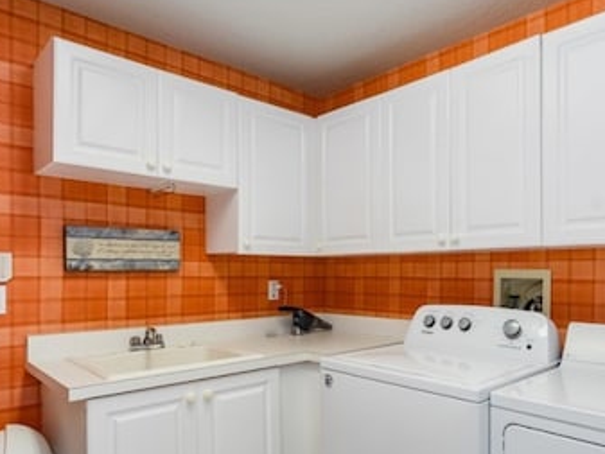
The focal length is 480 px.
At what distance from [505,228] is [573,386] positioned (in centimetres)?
59

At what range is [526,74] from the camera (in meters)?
1.66

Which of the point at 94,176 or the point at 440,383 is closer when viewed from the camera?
the point at 440,383

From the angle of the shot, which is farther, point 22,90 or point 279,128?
point 279,128

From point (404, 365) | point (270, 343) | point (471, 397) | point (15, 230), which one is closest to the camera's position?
point (471, 397)

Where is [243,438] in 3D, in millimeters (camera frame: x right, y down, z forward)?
(-227, 847, 1914)

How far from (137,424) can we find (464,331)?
1253mm

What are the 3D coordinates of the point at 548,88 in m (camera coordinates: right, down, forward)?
(0.84, -0.47, 1.60)

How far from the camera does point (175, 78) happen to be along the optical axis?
211cm

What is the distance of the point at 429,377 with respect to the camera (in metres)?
1.47

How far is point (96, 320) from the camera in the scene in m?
2.15

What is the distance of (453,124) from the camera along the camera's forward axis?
190 cm

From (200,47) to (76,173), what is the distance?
88 cm

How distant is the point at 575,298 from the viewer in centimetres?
181

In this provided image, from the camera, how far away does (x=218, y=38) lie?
2339 mm

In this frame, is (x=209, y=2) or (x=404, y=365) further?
(x=209, y=2)

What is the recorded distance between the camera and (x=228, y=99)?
2.28 m

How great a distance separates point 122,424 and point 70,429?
0.21 meters

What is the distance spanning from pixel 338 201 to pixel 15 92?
4.63ft

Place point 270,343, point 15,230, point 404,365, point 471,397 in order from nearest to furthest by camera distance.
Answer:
1. point 471,397
2. point 404,365
3. point 15,230
4. point 270,343

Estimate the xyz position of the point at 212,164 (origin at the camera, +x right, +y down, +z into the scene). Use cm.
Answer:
(-38, -27, 220)

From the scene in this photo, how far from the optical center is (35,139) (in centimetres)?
204

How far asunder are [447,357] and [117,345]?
1.41 m
